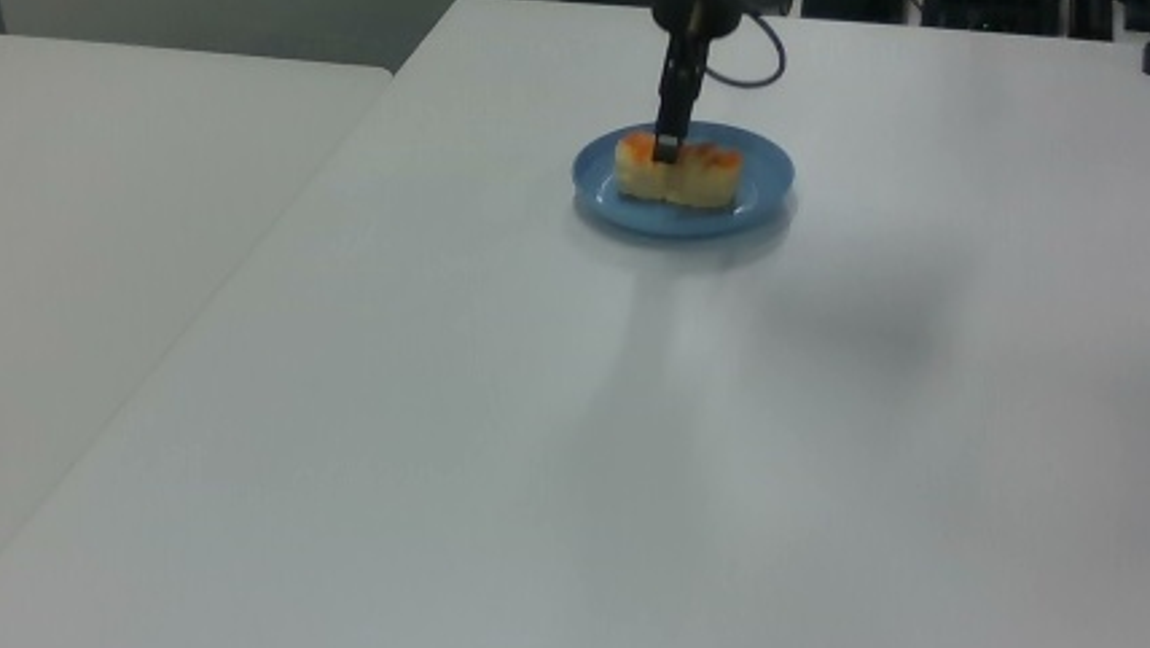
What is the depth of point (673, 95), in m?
1.357
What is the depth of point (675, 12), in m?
1.336
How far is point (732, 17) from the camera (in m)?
1.339
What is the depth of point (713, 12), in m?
1.327
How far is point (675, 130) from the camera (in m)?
1.372
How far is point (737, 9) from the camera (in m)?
1.341
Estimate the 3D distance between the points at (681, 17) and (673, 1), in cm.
1.5
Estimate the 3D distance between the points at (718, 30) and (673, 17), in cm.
3.9
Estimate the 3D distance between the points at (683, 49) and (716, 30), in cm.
3.0
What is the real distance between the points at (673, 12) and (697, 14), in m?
0.020
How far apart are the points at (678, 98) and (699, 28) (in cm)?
5.8
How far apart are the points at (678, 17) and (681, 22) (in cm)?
0.5
